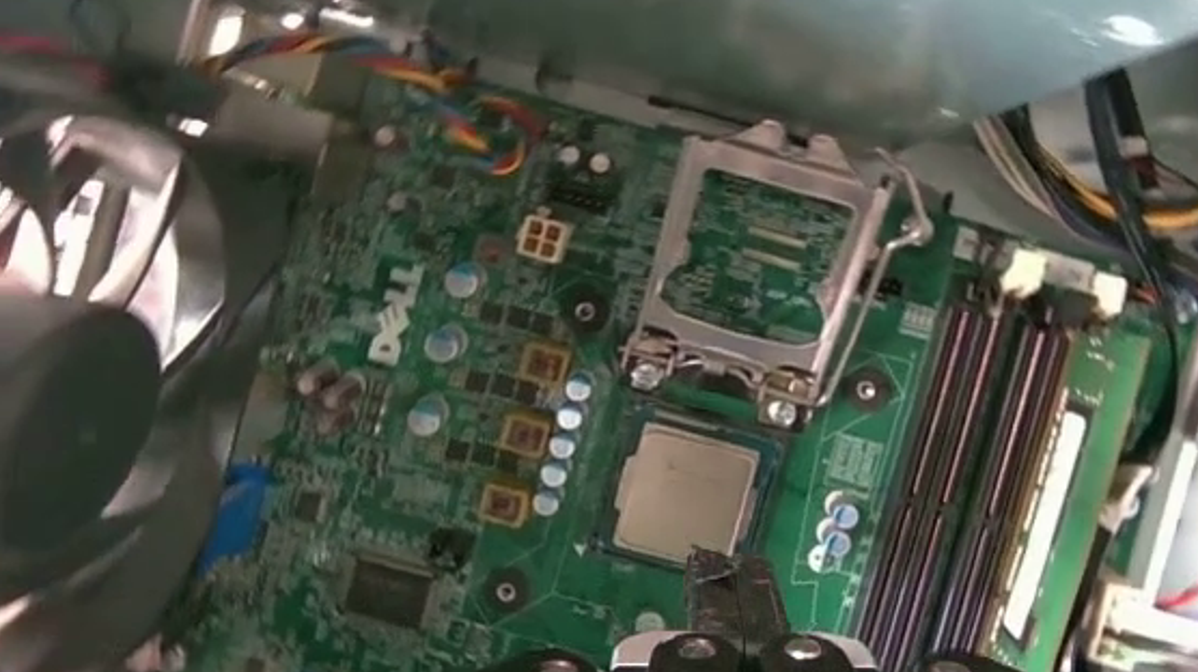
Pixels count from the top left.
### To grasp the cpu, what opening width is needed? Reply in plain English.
To grasp the cpu, the gripper must open about 3.4 centimetres.

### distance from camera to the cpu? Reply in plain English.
In camera coordinates, the cpu has a depth of 21.4 centimetres.

